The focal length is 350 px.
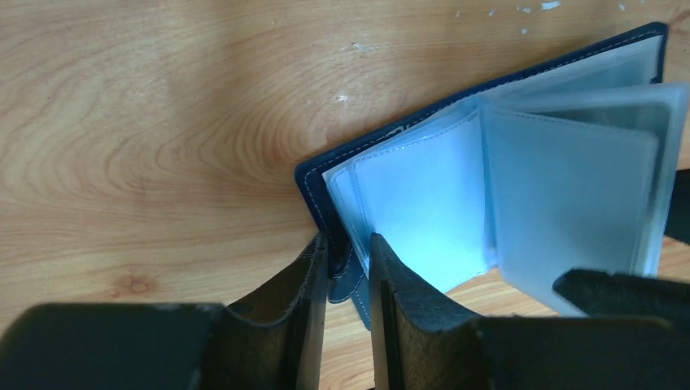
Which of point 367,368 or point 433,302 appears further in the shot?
point 367,368

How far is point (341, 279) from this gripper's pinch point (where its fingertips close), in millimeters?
19

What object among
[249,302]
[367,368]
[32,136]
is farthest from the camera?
[367,368]

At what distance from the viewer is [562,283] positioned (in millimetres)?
121

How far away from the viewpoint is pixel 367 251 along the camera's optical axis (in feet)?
0.490

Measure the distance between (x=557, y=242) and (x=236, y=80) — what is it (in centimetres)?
13.4

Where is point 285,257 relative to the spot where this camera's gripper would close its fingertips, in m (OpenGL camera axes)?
(-0.028, -0.008, -0.004)

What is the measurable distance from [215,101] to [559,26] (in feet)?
0.455

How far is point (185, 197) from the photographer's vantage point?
0.421ft

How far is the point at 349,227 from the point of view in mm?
144

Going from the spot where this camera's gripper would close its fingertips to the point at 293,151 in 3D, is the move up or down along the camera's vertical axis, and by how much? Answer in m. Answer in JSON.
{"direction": "up", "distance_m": 0.035}

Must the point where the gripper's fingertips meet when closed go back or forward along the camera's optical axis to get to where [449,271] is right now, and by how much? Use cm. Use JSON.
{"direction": "forward", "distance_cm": 2.6}

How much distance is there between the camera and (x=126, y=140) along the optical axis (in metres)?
0.114

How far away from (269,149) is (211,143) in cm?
2.0

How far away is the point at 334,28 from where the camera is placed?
117mm

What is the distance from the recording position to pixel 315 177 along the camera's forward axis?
13.7cm

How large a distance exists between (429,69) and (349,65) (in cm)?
3.2

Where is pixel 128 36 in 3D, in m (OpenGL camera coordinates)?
(-0.065, 0.047, -0.101)

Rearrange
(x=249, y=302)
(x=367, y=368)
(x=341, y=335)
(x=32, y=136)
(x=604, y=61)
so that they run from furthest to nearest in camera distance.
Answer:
(x=367, y=368), (x=341, y=335), (x=604, y=61), (x=32, y=136), (x=249, y=302)

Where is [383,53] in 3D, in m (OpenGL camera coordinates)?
(0.012, 0.052, -0.126)

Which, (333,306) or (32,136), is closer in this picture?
(32,136)

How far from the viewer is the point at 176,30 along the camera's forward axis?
0.104 meters

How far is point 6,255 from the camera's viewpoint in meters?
0.118

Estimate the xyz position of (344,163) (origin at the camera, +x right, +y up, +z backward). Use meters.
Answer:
(-0.003, 0.013, -0.135)

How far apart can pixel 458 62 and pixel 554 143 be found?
4.7 cm

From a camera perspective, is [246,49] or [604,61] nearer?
[246,49]
